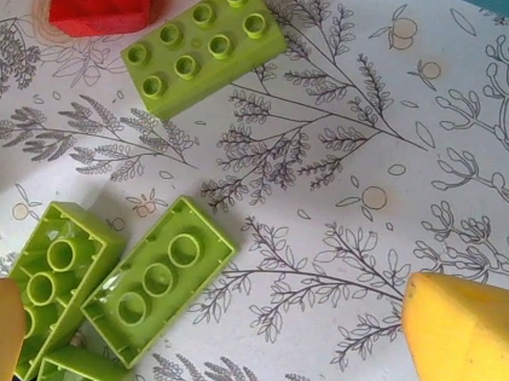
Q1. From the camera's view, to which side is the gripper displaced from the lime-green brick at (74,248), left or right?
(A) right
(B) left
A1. (A) right

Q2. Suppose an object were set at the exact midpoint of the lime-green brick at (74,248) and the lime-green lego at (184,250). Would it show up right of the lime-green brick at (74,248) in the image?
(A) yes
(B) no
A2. (A) yes

